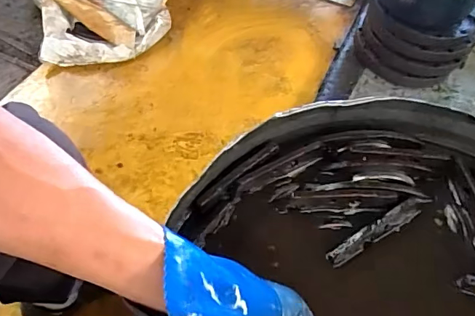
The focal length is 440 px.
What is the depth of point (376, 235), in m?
0.517
